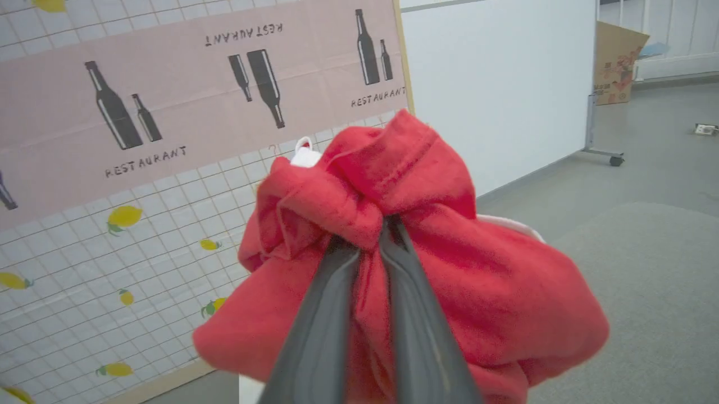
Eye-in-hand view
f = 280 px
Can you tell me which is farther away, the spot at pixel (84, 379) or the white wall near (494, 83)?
the white wall near (494, 83)
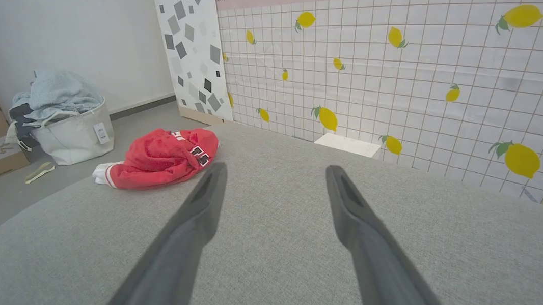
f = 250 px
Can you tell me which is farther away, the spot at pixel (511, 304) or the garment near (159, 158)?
the garment near (159, 158)
